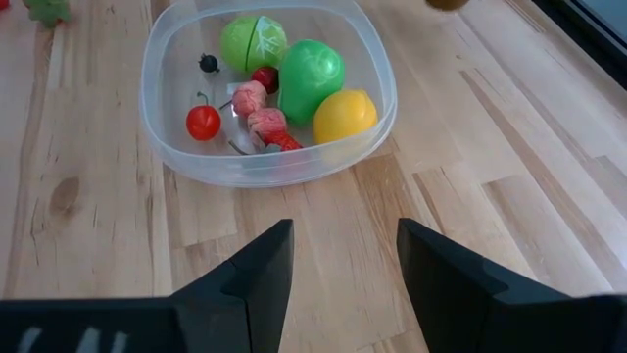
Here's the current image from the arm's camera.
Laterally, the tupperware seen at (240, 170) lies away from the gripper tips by 57 millimetres to the left.
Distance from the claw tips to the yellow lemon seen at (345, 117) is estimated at 119 millimetres.
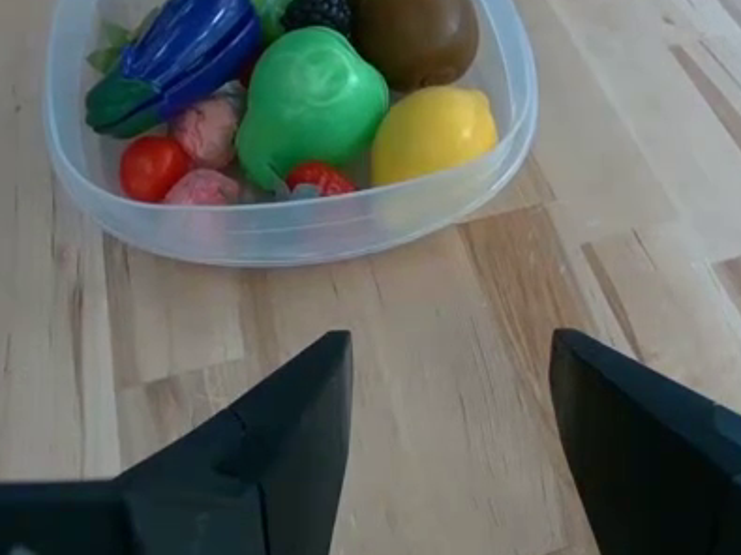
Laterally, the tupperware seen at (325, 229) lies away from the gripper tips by 36 millimetres to the left.
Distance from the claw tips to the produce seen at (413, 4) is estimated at 162 millimetres.
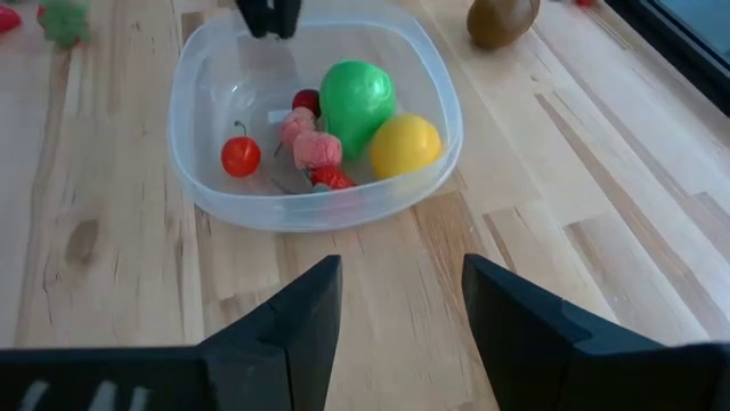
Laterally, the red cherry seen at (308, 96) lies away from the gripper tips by 54 millimetres to the left.
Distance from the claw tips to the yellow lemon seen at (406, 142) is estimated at 122 millimetres.
